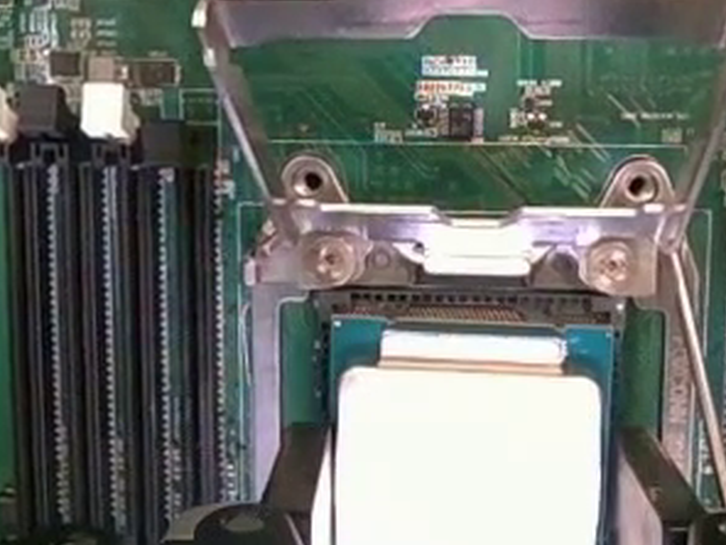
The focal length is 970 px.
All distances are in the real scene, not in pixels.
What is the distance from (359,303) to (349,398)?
0.02 m

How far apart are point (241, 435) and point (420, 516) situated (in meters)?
0.04

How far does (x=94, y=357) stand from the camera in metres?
0.18

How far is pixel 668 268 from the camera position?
161 millimetres

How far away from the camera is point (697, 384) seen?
164mm

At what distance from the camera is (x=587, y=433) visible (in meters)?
0.15

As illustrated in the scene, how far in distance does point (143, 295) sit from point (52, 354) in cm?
2.2

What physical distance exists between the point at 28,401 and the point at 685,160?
12.4cm

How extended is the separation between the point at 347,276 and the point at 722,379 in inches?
2.60

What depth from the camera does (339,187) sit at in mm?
167

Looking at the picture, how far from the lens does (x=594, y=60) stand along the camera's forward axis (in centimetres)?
15.9

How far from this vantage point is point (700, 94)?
15.8 centimetres

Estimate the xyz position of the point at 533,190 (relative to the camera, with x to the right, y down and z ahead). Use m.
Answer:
(0.029, -0.014, 0.164)

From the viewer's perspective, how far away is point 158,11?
0.17m

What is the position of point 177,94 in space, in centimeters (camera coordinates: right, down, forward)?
(-3.3, -3.1, 16.9)

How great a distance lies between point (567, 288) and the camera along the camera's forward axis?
161 millimetres

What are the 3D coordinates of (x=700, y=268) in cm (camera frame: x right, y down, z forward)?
(5.7, -0.1, 16.2)

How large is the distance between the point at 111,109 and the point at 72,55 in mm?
25
